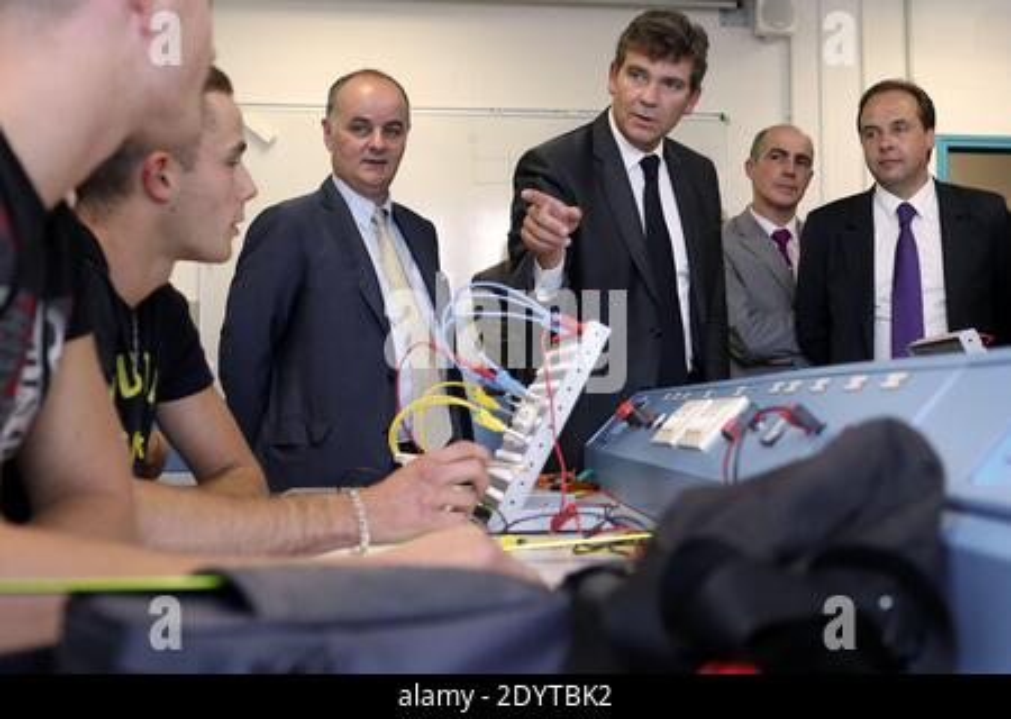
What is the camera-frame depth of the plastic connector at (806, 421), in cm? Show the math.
Edges: (791, 409), (821, 432)
Physical size across the line of sight ≈ 3.6 cm
Apparent size = √((821 − 791)² + (432 − 409)²) = 38 px
Focal length ≈ 970 px
Depth = focal length × physical size / apparent size = 970 × 3.6 / 38 = 91.9 cm
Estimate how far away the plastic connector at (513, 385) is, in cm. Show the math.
Edges: (493, 369), (528, 395)
Physical size across the line of sight ≈ 6.3 cm
Apparent size = √((528 − 493)² + (395 − 369)²) = 44 px
Depth = focal length × physical size / apparent size = 970 × 6.3 / 44 = 138.9 cm
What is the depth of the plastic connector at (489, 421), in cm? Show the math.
Edges: (474, 412), (505, 431)
Physical size across the line of sight ≈ 5.2 cm
Apparent size = √((505 − 474)² + (431 − 412)²) = 36 px
Depth = focal length × physical size / apparent size = 970 × 5.2 / 36 = 140.1 cm
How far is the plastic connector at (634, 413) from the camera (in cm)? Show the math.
Edges: (618, 406), (655, 423)
Physical size across the line of sight ≈ 6.9 cm
Apparent size = √((655 − 618)² + (423 − 406)²) = 41 px
Depth = focal length × physical size / apparent size = 970 × 6.9 / 41 = 163.2 cm
